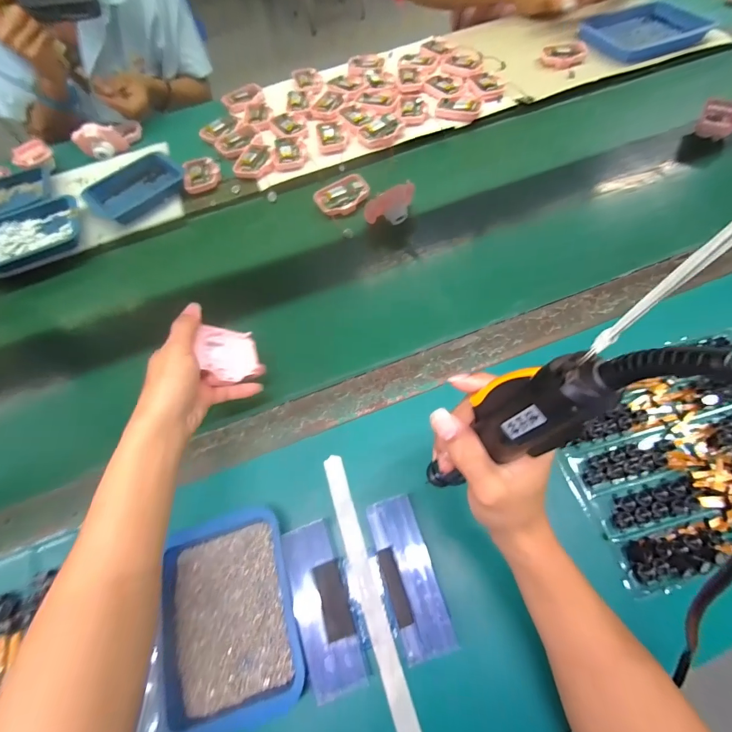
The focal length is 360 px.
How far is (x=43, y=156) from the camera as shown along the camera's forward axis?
682 mm

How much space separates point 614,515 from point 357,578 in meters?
0.25

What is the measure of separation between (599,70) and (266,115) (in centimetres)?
65.1

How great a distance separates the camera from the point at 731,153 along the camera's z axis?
0.82 m

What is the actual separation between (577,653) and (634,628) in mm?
106

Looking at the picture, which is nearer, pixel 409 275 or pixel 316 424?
pixel 316 424

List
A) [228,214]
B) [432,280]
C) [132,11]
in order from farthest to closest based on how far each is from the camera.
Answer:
[132,11], [228,214], [432,280]

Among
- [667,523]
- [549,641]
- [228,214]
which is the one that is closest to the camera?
[549,641]

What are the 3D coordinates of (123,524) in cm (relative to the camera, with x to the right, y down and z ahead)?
(-17.0, 11.2, 25.4)

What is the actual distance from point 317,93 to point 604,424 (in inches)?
30.87

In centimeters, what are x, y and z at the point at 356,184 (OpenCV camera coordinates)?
(-1.5, -30.0, 59.6)

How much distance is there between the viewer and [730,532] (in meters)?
0.33

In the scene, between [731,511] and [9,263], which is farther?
[9,263]

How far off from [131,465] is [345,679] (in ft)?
0.79

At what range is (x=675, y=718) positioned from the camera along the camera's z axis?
237 mm

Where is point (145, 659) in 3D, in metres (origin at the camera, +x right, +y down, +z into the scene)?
(-0.149, 0.199, 0.243)

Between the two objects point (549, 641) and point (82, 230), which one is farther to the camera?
point (82, 230)

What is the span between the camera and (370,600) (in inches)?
13.00

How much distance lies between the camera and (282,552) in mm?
337

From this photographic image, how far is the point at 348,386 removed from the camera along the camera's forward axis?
1.427ft

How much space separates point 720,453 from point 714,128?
581 mm

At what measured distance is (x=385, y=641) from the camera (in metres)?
0.32

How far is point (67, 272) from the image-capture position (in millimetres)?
603
